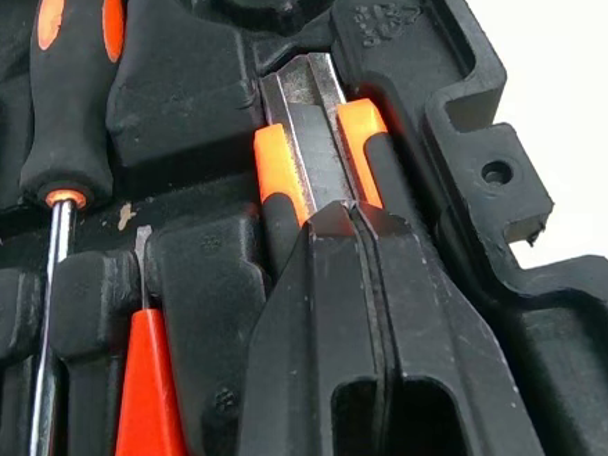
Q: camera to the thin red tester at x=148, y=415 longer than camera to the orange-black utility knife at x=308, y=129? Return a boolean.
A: false
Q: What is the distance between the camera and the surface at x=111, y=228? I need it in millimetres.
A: Roughly 126 millimetres from the viewpoint.
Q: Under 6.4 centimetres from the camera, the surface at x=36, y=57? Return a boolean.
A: false
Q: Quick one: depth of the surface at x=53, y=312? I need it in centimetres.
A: Its depth is about 10.0 centimetres.
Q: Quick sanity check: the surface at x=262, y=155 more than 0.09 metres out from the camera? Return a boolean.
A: true
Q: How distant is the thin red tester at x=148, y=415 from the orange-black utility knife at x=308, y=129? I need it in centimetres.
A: The distance is about 6.2 centimetres.
